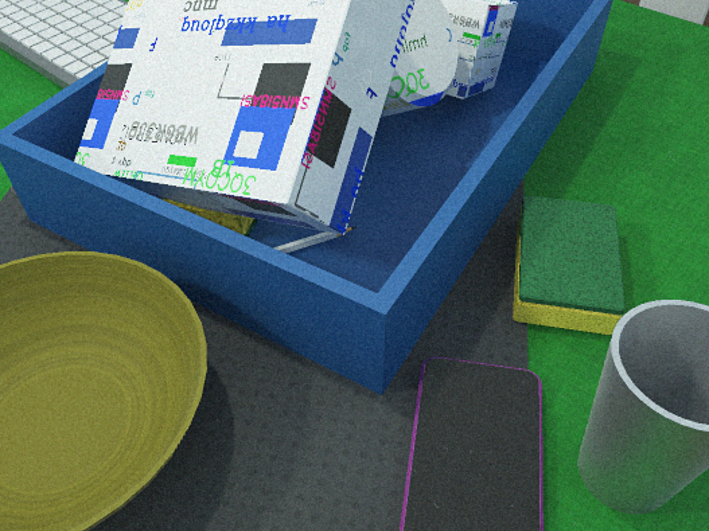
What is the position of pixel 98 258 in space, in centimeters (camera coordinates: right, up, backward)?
(-15.4, 0.4, -39.7)

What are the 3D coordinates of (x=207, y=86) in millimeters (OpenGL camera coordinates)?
(-88, 107, -400)

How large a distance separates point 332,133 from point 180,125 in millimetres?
103

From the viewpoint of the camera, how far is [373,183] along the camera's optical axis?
51.4 cm

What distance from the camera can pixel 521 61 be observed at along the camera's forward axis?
63.1 cm

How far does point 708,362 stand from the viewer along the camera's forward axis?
0.315 meters

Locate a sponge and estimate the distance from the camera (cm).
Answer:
(568,265), 42.2 cm

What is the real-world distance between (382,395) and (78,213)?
235 millimetres

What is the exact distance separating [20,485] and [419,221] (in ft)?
0.991

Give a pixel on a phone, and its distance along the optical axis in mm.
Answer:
(474, 499), 338 mm

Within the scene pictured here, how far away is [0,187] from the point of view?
52.2 cm

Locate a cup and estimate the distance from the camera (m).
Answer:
[688,382], 0.328 m

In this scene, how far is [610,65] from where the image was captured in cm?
63.3

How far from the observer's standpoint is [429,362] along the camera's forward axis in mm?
395

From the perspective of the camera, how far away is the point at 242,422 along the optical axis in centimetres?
37.7

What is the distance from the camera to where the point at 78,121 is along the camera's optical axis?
1.598 ft

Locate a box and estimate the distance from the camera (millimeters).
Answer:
[254, 77], 380 millimeters

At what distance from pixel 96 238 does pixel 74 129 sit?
93mm
